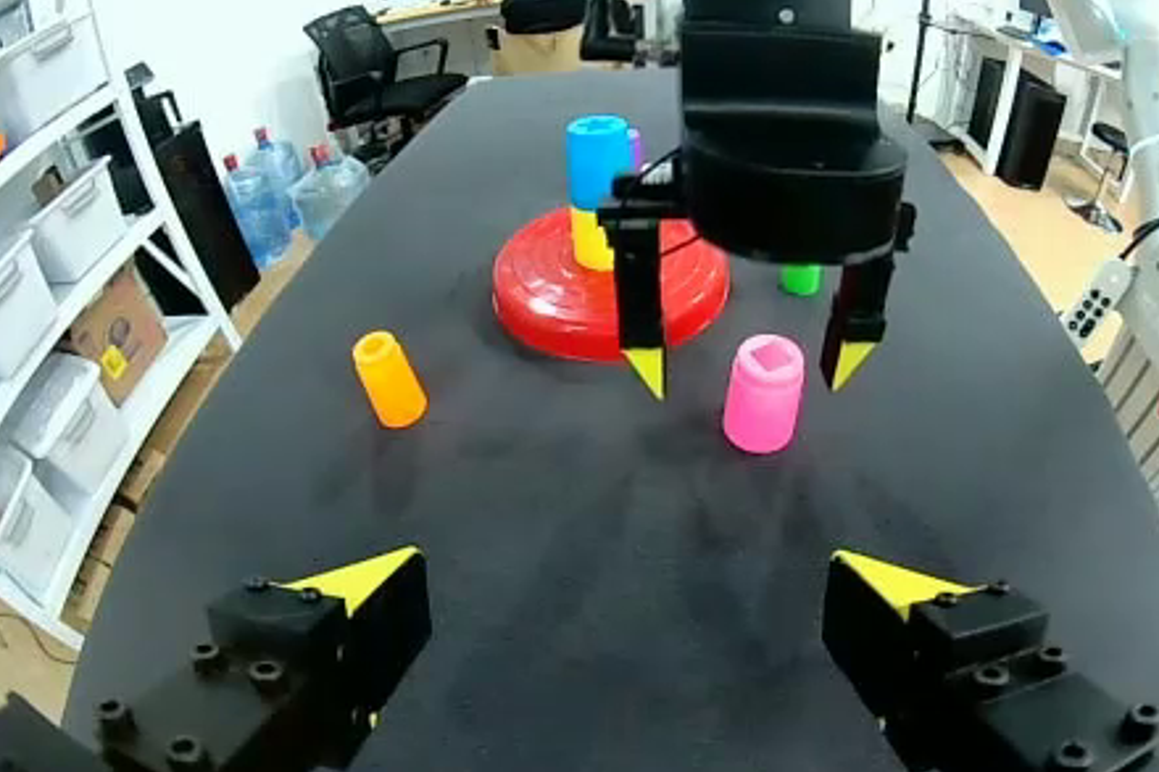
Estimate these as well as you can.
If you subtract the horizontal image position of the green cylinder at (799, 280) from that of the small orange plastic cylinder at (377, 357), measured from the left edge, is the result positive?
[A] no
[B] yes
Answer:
A
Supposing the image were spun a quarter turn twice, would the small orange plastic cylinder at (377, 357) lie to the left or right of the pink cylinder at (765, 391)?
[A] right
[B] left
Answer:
A
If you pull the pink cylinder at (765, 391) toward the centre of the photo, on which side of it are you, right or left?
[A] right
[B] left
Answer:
B
